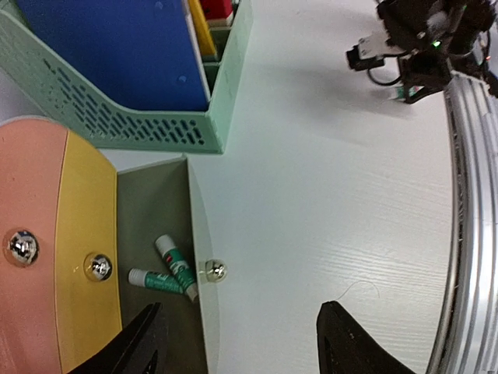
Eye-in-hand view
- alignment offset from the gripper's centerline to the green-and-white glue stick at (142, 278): left by 108 millimetres, down by 120 millimetres
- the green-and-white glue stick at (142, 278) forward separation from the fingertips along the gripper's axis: 132 millimetres
